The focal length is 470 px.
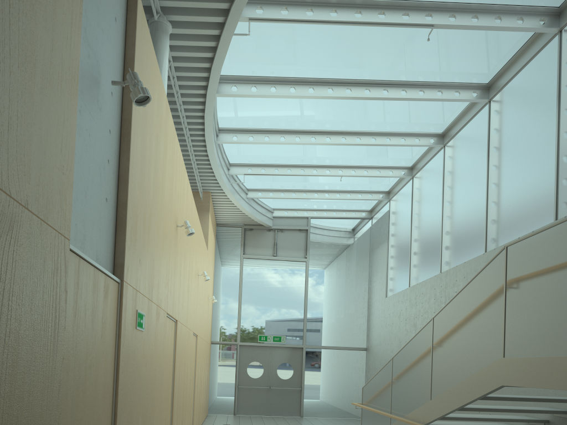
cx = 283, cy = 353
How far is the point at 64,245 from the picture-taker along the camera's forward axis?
2.15 metres

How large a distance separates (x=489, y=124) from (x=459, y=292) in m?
4.29

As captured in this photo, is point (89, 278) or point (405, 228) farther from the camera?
point (405, 228)

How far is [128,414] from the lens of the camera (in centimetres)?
358

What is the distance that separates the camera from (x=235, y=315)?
14022mm

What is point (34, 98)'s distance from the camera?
5.85 ft

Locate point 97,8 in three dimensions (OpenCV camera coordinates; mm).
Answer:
(-1061, -1969, 2687)

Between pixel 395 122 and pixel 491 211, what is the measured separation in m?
2.77

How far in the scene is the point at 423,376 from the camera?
19.6 feet

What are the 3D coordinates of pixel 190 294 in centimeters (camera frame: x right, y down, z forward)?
(-150, -95, 756)

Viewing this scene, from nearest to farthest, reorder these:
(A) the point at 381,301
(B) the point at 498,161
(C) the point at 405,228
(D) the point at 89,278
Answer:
(D) the point at 89,278 → (B) the point at 498,161 → (C) the point at 405,228 → (A) the point at 381,301

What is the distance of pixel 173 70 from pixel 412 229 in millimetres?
6601

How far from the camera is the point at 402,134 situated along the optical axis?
9290 mm

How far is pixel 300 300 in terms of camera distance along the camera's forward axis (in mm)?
14221

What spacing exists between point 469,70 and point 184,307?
18.6ft

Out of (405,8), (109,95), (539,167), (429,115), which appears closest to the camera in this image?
(109,95)

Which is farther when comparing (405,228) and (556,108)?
(405,228)

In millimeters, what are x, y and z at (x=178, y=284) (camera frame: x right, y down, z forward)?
(-1357, -889, 6052)

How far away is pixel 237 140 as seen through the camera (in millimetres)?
9003

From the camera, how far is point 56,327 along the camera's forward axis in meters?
2.10

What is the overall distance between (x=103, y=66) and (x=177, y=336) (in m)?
3.72

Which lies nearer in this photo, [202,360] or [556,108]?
[556,108]

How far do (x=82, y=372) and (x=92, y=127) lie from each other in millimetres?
1403
